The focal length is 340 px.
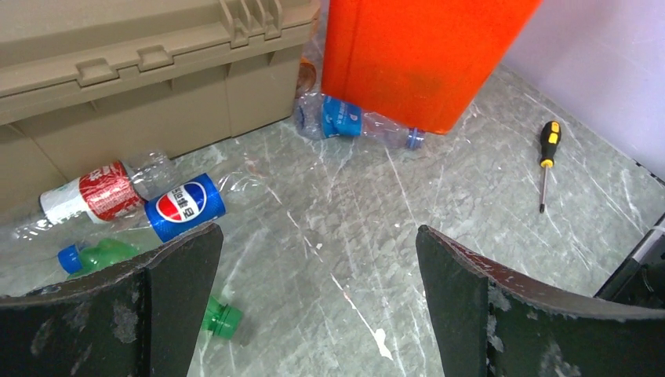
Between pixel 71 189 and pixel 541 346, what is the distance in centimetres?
42.2

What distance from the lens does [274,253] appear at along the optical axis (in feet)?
1.350

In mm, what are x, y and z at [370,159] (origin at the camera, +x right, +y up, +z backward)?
(60, 48, -520)

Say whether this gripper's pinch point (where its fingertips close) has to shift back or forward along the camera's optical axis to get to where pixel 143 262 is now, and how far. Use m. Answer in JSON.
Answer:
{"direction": "back", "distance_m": 0.054}

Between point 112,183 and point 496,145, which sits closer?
point 112,183

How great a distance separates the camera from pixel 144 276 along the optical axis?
89 mm

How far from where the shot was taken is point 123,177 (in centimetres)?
36.0

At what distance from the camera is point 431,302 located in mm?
127

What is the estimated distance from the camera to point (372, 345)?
1.211ft

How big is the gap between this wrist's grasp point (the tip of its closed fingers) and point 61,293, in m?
0.093

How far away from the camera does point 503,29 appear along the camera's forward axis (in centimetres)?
40.5

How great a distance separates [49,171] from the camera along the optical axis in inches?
13.93

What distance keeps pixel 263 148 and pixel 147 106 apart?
6.66 inches

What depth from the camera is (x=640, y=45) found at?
0.587 metres

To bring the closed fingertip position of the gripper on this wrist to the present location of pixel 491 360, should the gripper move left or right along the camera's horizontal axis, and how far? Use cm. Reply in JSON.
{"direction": "right", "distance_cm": 4.4}

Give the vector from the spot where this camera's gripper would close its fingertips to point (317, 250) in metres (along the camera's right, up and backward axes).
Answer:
(-0.012, -0.056, -0.273)

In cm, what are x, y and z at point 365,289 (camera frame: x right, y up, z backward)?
(4.1, -11.8, -40.4)

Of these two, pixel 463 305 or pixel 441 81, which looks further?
pixel 441 81

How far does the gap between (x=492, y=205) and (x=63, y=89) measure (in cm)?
52.7

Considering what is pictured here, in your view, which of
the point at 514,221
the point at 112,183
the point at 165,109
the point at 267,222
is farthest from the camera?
the point at 514,221

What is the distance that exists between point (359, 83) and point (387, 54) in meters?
0.067

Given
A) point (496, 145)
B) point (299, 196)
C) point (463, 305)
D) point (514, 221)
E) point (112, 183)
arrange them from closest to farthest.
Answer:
point (463, 305)
point (112, 183)
point (299, 196)
point (514, 221)
point (496, 145)

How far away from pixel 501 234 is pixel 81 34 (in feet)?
1.726

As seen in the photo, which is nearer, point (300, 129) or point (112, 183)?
point (112, 183)

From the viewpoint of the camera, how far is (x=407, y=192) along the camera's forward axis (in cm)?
49.4

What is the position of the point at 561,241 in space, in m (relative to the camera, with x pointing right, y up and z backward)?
(0.334, -0.074, -0.487)

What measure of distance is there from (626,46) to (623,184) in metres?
0.251
